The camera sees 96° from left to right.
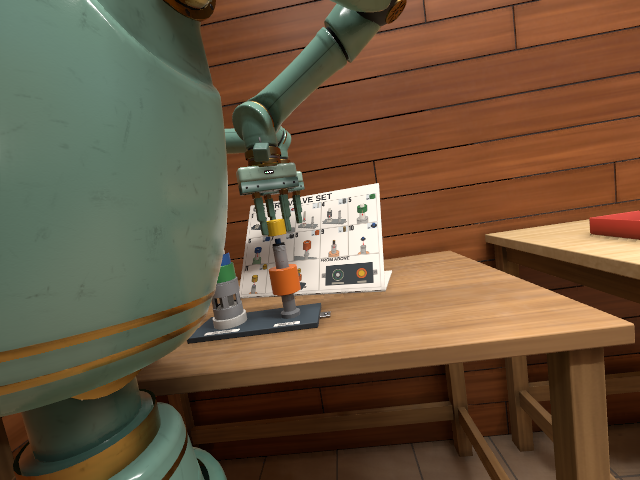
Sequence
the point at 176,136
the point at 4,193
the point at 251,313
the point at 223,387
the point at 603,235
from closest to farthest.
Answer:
the point at 4,193 → the point at 176,136 → the point at 223,387 → the point at 251,313 → the point at 603,235

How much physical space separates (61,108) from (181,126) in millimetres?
78

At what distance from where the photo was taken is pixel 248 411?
1.18 meters

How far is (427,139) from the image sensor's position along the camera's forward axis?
39.66 inches

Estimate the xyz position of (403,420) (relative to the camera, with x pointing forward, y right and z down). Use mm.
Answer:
(1065, 311, 672)

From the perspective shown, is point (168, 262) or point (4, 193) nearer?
point (4, 193)

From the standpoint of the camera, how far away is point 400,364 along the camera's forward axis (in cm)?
41.6

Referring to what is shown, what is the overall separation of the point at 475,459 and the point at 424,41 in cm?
148.6

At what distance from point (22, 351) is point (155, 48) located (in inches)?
9.51

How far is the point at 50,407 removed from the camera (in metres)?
0.27

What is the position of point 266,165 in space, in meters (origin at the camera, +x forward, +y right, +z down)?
(0.535, -0.100, -0.139)

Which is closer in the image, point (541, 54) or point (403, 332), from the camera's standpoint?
point (403, 332)

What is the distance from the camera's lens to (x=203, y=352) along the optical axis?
511mm

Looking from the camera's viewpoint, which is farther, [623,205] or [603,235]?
[623,205]

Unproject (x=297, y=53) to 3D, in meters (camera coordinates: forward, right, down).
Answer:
(1.001, -0.079, -0.653)

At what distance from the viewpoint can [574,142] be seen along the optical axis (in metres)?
0.98

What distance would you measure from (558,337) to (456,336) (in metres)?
0.13

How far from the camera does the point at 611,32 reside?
0.94 m

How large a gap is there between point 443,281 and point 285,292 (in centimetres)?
39.1

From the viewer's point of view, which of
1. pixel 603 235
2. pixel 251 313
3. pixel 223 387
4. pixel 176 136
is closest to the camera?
pixel 176 136

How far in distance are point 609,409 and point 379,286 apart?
115.2 cm

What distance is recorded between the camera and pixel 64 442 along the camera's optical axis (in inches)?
10.90

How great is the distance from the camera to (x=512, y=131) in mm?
987
